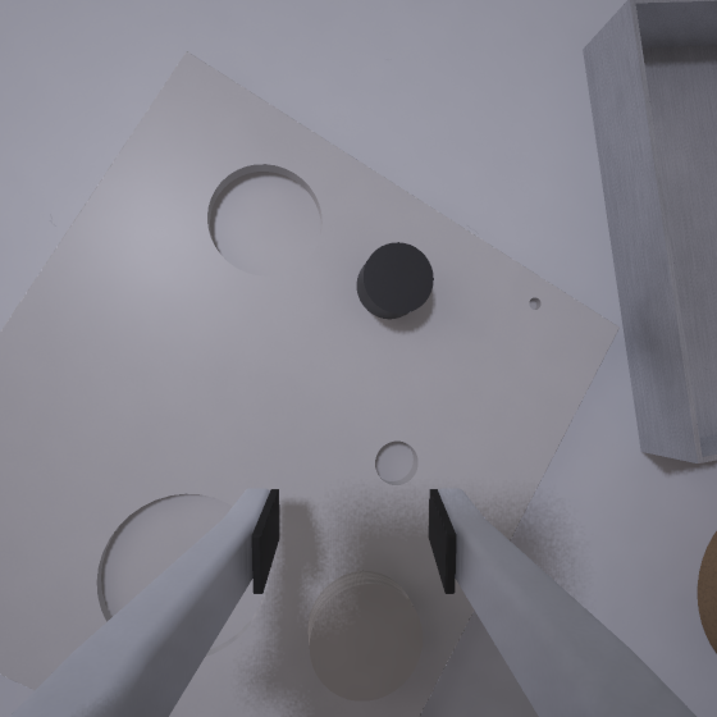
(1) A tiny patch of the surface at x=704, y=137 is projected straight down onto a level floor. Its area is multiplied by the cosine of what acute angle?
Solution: 0°.
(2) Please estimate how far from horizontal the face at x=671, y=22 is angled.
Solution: 90°.
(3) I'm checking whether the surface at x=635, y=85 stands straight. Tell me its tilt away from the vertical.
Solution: 2°.
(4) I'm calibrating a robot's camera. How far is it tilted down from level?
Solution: 81°.
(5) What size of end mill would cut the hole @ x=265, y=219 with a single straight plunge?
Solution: 4 cm.
